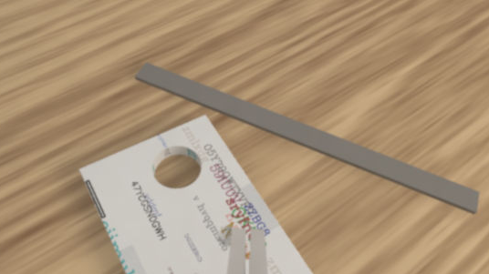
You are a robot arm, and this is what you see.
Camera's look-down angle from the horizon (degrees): 56
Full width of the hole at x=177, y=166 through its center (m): 0.029
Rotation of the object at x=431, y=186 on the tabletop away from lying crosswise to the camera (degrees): 24
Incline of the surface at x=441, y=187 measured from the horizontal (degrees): 0
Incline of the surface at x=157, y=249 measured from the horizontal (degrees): 0
